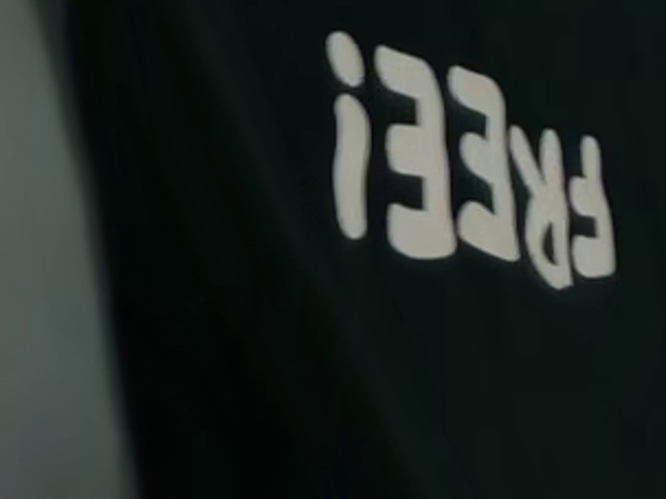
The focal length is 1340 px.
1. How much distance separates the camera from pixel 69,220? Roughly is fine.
234 mm
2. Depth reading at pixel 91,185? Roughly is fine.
240 mm
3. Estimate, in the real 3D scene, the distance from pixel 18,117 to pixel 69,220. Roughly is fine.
20 mm
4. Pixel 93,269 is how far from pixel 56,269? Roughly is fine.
9 mm
